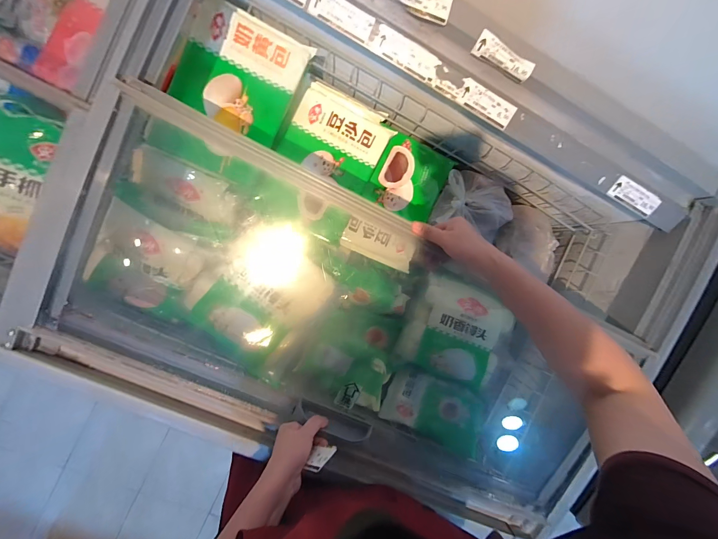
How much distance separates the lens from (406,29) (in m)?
0.495

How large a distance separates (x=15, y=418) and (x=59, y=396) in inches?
6.05

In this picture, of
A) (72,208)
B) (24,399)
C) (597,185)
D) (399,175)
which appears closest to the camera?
(72,208)

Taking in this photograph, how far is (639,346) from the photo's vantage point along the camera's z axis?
55.7cm

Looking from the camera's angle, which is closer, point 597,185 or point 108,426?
point 597,185

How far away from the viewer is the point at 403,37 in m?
0.491

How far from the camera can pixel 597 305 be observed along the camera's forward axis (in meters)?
0.691

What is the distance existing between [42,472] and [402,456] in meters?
1.456

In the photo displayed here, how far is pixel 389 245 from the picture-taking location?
732 mm

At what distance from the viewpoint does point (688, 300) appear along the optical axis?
1.864 feet

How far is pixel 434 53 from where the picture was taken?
50.6 cm

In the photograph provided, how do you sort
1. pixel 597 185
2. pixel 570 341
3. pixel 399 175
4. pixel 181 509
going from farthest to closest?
pixel 181 509 > pixel 399 175 > pixel 597 185 > pixel 570 341

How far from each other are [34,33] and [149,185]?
0.394 meters

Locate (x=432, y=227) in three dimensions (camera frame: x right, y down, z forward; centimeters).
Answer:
(11.4, -6.4, 47.5)

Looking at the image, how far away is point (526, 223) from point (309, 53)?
1.972 ft

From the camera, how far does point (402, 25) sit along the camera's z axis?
1.616 feet

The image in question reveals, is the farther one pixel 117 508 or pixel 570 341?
pixel 117 508

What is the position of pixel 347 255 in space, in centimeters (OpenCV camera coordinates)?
(-2.8, -3.2, 73.0)

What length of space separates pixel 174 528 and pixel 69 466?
1.570 feet

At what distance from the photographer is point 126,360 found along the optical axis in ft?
1.580

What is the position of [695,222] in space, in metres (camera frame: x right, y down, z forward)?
(0.632, -0.089, 0.578)

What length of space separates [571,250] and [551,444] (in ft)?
1.537

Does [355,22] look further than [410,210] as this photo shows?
No
